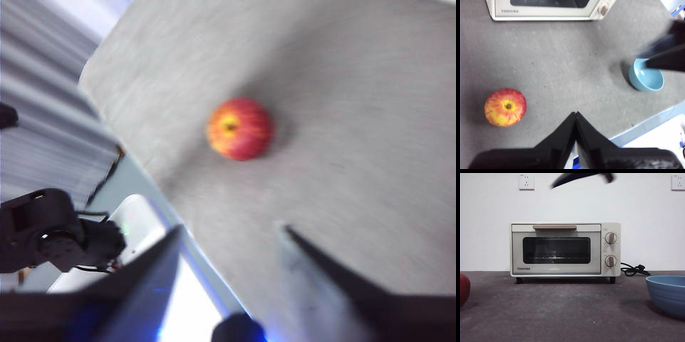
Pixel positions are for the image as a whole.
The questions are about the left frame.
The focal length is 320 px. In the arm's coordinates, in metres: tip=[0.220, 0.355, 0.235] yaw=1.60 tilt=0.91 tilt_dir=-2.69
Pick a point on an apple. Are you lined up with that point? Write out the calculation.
Apple: at (240, 128)
Spot straight below the gripper: (337, 282)
Error right in the picture ≈ -0.072 m
Error up in the picture ≈ 0.157 m
Picture right, in the arm's axes = (cos(yaw), sin(yaw)) = (cos(1.60), sin(1.60)) = (-0.029, 1.000)
Picture up, in the arm's axes = (-sin(yaw), cos(yaw)) = (-1.000, -0.029)
Move = error right × picture right + error up × picture up = -0.072 × (-0.029, 1.000) + 0.157 × (-1.000, -0.029) = (-0.155, -0.077) m
Target = tip + move = (0.220, 0.355) + (-0.155, -0.077) = (0.065, 0.278) m
Length of the move = √((-0.155)² + (-0.077)²) = 0.173 m
Lined up (within 0.02 m)? 0.173 ≥ 0.02, so no
